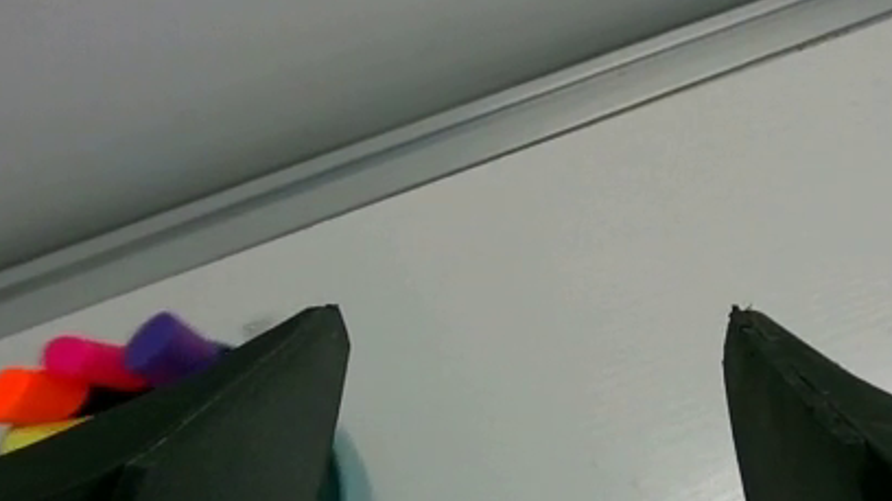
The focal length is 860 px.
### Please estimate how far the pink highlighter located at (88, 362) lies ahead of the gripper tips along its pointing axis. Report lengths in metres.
0.084 metres.

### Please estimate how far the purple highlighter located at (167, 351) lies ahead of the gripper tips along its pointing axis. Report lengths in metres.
0.087 metres.

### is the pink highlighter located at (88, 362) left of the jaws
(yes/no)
Yes.

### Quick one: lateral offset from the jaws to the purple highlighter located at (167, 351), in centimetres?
Left: 14.1 centimetres.

